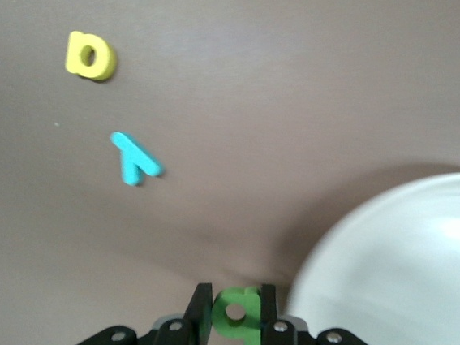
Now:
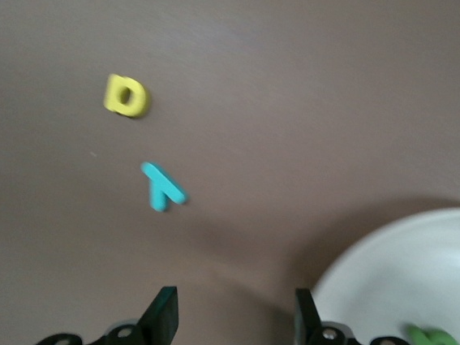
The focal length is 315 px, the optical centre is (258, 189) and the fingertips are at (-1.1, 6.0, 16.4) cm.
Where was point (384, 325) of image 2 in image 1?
[369, 309]
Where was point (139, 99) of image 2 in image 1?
[104, 59]
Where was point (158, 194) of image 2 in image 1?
[131, 167]
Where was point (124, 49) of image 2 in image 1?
[85, 3]
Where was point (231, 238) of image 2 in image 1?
[213, 213]
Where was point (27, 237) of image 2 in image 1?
out of view
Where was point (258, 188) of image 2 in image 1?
[241, 158]
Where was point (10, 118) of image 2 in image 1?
out of view
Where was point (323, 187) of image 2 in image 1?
[312, 156]
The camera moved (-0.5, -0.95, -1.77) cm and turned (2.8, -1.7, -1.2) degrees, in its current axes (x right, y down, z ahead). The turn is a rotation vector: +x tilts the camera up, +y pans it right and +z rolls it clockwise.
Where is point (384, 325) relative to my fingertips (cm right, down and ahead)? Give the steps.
In image 1: (369, 309)
Lens distortion: small
With the camera's turn undone = (369, 309) rotated by (-2.8, 1.7, 1.2) degrees = (379, 331)
Disparity in y = 331 - 325 = 6 px, too small to triangulate
Depth by eye ≈ 21.1 cm
Right of the camera = (x - centre x) × depth / focal length = (384 - 258) × 21.1 / 315 = 8.4 cm
Down from the camera = (y - centre y) × depth / focal length = (325 - 189) × 21.1 / 315 = 9.1 cm
Offset = (right, down, depth) - fingertips = (8.4, 9.1, 21.1) - (-1.1, 6.0, 16.4) = (9.5, 3.1, 4.7) cm
Between the fingers? no
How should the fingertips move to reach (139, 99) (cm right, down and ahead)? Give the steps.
In image 1: (104, 59)
Lens distortion: small
With the camera's turn undone = (104, 59) rotated by (-2.8, 1.7, 1.2) degrees = (121, 75)
Disparity in y = 75 - 99 = -24 px
Pixels from centre = 75 - 189 = -114 px
Depth = (focal length × move down - pixels from centre × move ahead) / disparity = (315 × (-0.95) - (-114) × (-1.77)) / (-24) = (-299.25 - 201.78) / (-24) = -501.03 / (-24) = 20.9 cm
Right of the camera = (x - centre x) × depth / focal length = (139 - 258) × 20.9 / 315 = -7.9 cm
Down from the camera = (y - centre y) × depth / focal length = (99 - 189) × 20.9 / 315 = -6.0 cm
Offset = (right, down, depth) - fingertips = (-7.9, -6.0, 20.9) - (-1.1, 6.0, 16.4) = (-6.8, -12.0, 4.5) cm
Between the fingers? no
